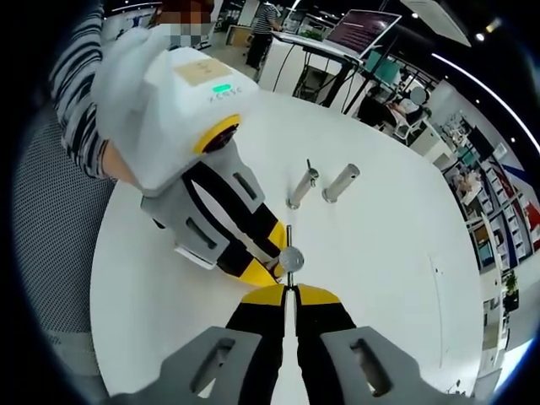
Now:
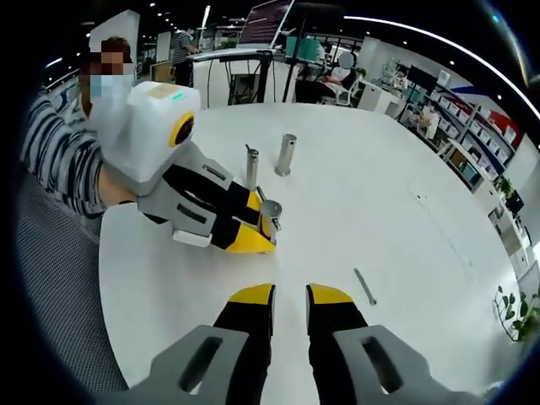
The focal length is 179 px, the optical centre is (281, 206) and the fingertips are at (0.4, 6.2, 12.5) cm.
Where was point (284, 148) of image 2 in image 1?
[343, 177]
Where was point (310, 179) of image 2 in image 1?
[351, 217]
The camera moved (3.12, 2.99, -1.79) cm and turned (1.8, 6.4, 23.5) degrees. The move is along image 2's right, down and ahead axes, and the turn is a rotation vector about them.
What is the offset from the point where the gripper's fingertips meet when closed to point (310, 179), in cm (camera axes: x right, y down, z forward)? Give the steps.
Match in image 1: (351, 217)
Lens distortion: too large to triangulate
Depth ≈ 28.7 cm
Right of the camera = (x - centre x) * depth / focal length = (310 - 281) * 28.7 / 179 = 4.6 cm
Down from the camera = (y - centre y) * depth / focal length = (179 - 206) * 28.7 / 179 = -4.3 cm
From the fingertips = (right, down, depth) - fingertips = (4.6, -4.3, 28.7) - (0.4, 6.2, 12.5) = (4.2, -10.5, 16.2) cm
Between the fingers? no
